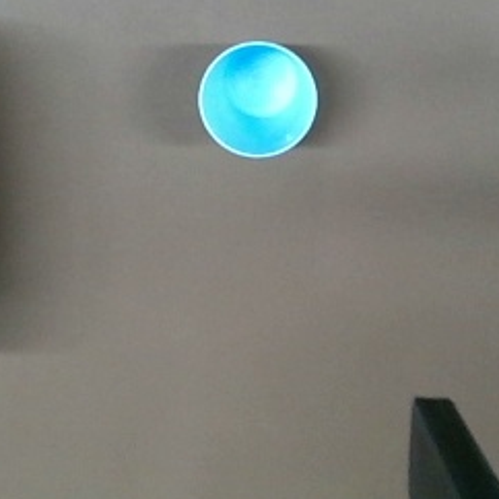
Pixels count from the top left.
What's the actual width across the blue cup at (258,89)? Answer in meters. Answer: 0.083 meters
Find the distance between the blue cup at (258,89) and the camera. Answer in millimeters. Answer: 598 millimeters
